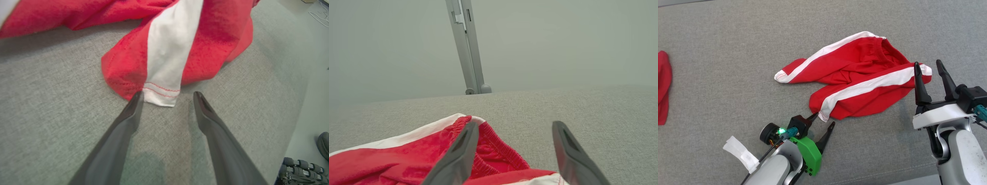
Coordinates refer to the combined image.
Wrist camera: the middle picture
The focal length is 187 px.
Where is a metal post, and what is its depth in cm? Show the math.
Location: (461, 34)
Opposite edges: (454, 37), (475, 32)
Size in the image = sqrt((475 - 454)^2 + (37 - 32)^2) = 22 px
Physical size: about 7.1 cm
Distance = focal length * physical size / size in the image = 187 * 7.1 / 22 = 60.4 cm
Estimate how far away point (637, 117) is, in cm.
29.5
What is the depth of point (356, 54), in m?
0.64
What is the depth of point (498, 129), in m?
0.29
